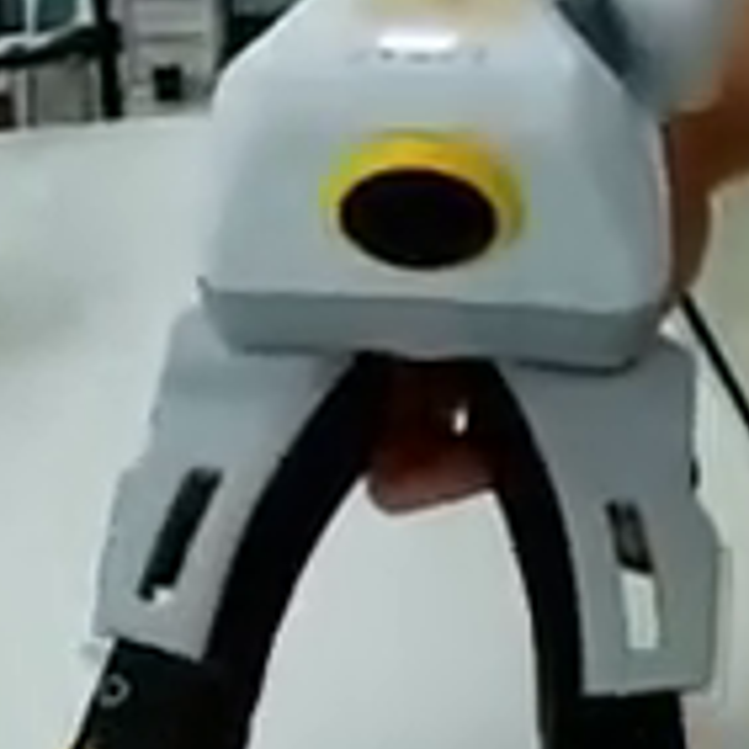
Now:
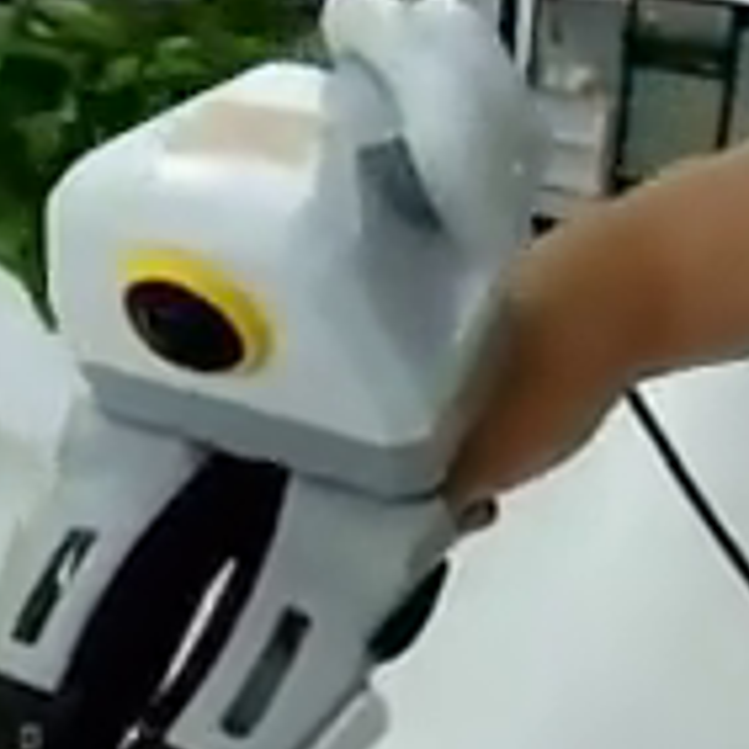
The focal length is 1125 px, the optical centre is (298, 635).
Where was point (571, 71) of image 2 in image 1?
out of view
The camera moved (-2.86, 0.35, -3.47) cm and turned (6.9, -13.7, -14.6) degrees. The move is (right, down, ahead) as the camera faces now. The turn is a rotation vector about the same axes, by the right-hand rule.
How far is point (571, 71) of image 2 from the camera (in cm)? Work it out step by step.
Match in image 1: out of view, so can't triangulate
Depth ~ 554.6 cm
